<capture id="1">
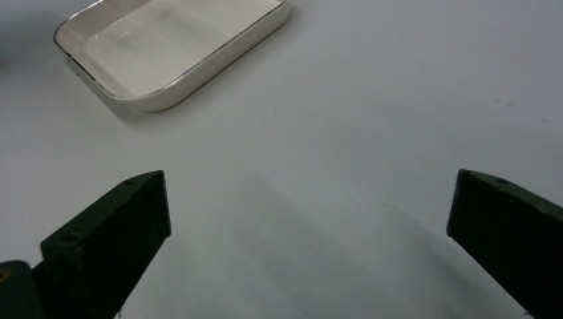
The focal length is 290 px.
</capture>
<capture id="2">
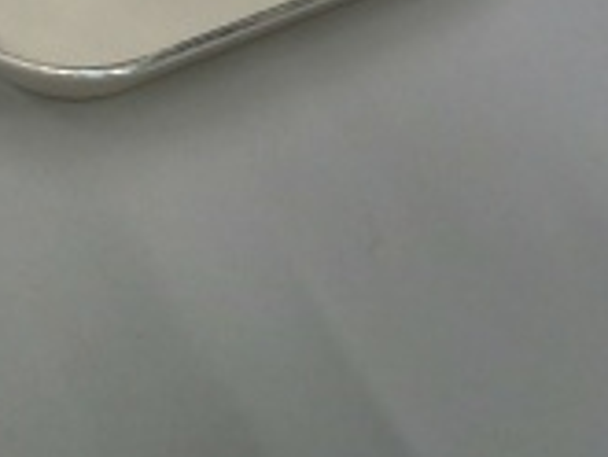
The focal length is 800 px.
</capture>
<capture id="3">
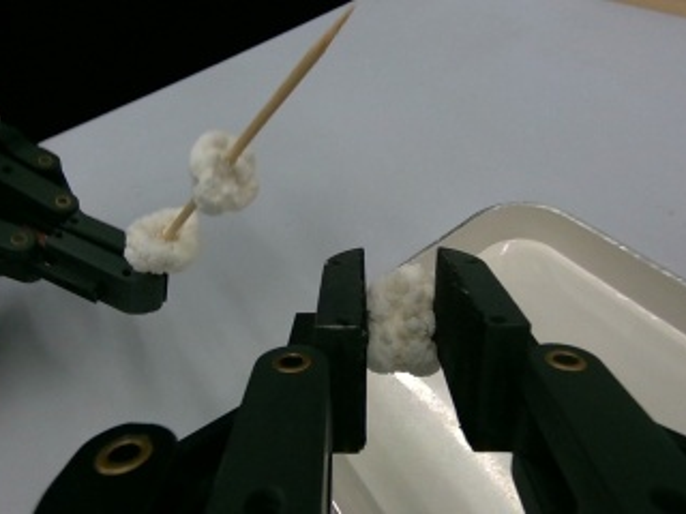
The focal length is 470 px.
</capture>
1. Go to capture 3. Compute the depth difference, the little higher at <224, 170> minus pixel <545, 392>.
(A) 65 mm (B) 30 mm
(A) 65 mm
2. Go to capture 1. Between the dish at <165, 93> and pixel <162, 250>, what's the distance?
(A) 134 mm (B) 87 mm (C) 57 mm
(B) 87 mm
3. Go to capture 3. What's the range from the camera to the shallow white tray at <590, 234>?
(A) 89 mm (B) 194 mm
(B) 194 mm
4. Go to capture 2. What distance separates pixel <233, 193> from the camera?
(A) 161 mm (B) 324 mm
(A) 161 mm
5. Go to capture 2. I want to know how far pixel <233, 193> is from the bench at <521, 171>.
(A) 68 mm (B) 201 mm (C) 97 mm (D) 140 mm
(A) 68 mm
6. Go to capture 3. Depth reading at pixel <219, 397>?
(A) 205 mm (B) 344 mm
(A) 205 mm
